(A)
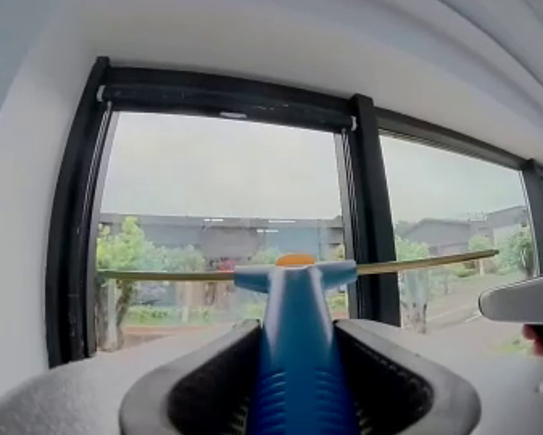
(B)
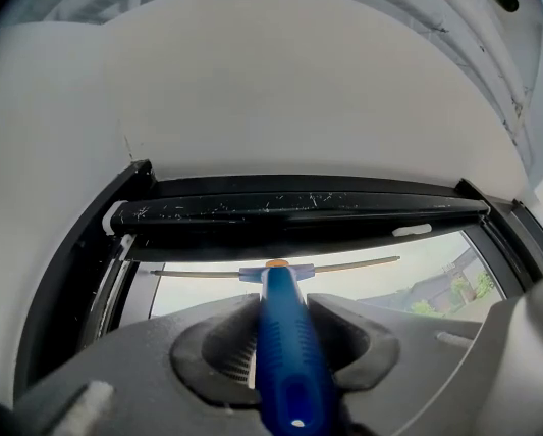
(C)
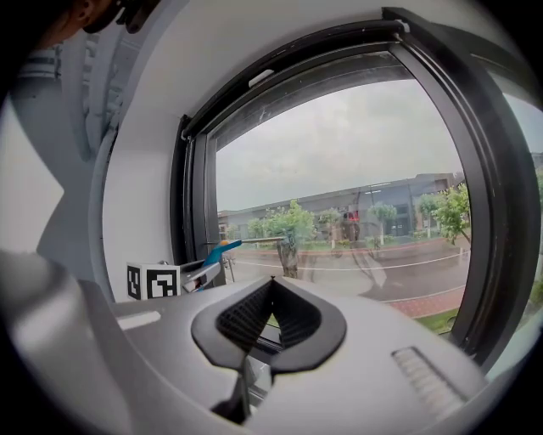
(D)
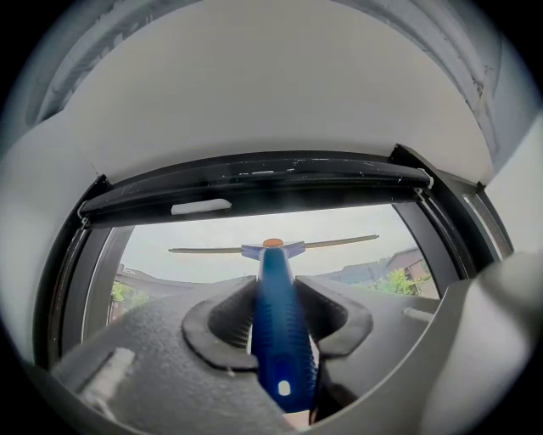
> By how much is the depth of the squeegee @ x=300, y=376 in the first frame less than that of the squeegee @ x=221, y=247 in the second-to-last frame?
24.4 centimetres
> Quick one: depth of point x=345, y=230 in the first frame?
approximately 79.4 centimetres
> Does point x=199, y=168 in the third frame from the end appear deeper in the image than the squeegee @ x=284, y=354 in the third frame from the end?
yes
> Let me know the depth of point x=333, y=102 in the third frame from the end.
approximately 19.0 centimetres
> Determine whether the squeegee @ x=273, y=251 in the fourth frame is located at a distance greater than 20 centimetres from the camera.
no
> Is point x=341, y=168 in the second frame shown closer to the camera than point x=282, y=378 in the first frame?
no
